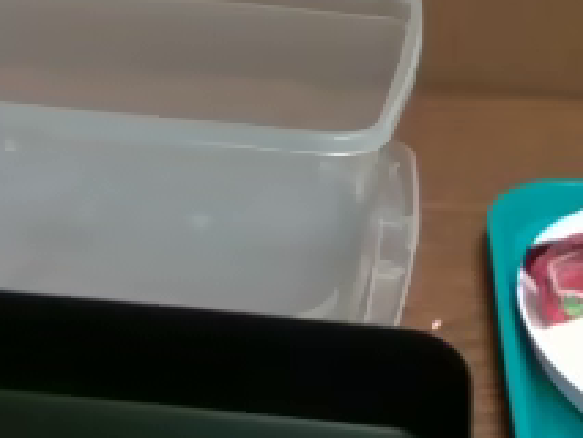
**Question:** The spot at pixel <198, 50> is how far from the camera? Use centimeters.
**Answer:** 50 cm

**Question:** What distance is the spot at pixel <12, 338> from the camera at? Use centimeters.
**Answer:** 34 cm

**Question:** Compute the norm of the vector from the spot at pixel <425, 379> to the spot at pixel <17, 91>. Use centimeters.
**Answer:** 32 cm

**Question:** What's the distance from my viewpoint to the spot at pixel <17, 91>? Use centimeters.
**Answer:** 53 cm

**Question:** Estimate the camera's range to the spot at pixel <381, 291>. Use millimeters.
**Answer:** 402 mm

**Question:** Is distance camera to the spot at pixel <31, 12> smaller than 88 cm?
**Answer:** Yep

